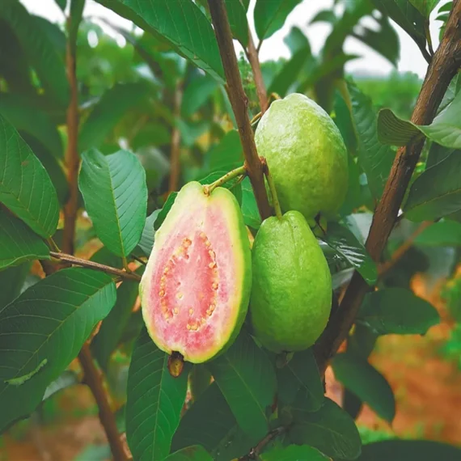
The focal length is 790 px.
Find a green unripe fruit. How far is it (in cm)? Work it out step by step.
Position in the image: (289, 284)
Edge pixels: (287, 213), (290, 350)
Size in the image = √((290 − 287)² + (350 − 213)²) = 137 px
Physical size ≈ 8.0 cm
Depth = focal length × physical size ÷ size in the image = 790 × 8.0 ÷ 137 = 46.1 cm
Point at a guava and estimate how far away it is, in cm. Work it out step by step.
Position in the image: (197, 275)
Edge pixels: (188, 361), (213, 189)
Size in the image = √((213 − 188)² + (361 − 189)²) = 174 px
Physical size ≈ 9.8 cm
Depth = focal length × physical size ÷ size in the image = 790 × 9.8 ÷ 174 = 44.5 cm
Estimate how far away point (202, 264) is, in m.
0.451
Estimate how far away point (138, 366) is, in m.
0.497
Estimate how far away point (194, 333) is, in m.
0.442
